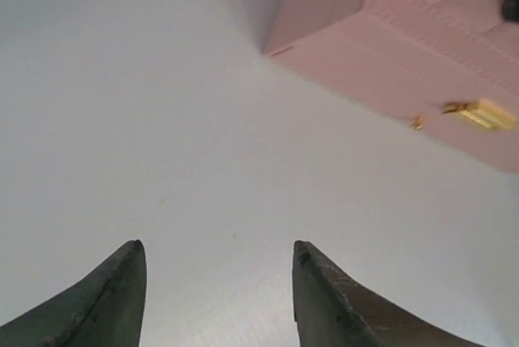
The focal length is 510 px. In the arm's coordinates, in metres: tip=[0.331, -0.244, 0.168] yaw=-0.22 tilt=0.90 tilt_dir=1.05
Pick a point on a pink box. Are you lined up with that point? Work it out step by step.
Pink box: pixel (391, 29)
Where the gripper would land if it went straight down: (125, 211)
Gap right in the picture ≈ 0.104 m
Gap up in the picture ≈ 0.088 m
Picture right, in the arm's axes = (cos(yaw), sin(yaw)) = (cos(-0.22), sin(-0.22)) = (0.976, -0.218)
Picture up, in the arm's axes = (-sin(yaw), cos(yaw)) = (0.218, 0.976)
Move = gap right × picture right + gap up × picture up = 0.104 × (0.976, -0.218) + 0.088 × (0.218, 0.976) = (0.121, 0.063) m
Target = tip + move = (0.331, -0.244) + (0.121, 0.063) = (0.452, -0.181) m
Length of the move = √(0.121² + 0.063²) = 0.136 m
Lined up (within 0.02 m)? 0.136 ≥ 0.02, so no
